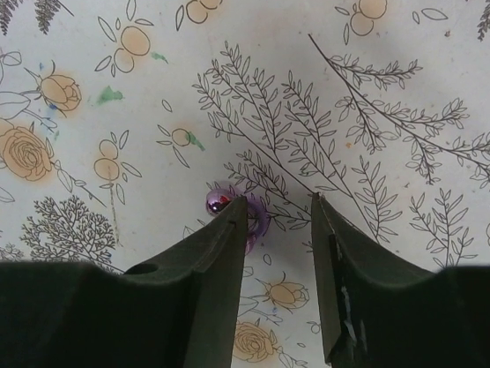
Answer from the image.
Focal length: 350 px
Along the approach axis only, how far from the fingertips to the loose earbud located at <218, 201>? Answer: 0.006 m
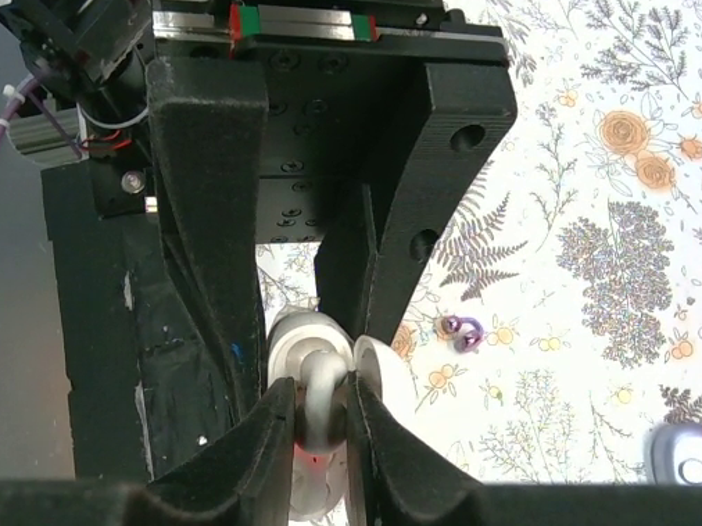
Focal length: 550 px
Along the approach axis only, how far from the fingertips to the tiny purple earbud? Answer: 0.171 m
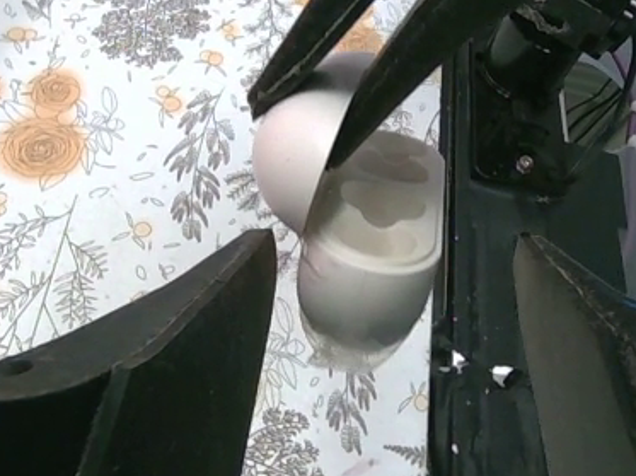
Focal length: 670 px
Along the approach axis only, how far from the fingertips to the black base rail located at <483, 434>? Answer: 0.037 m
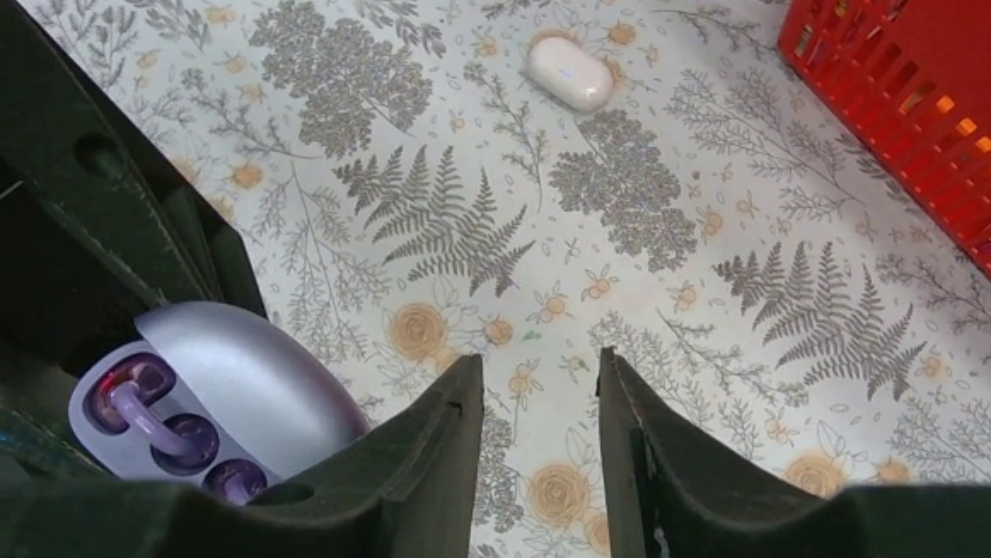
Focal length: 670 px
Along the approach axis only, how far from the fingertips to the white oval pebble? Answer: 0.353 m
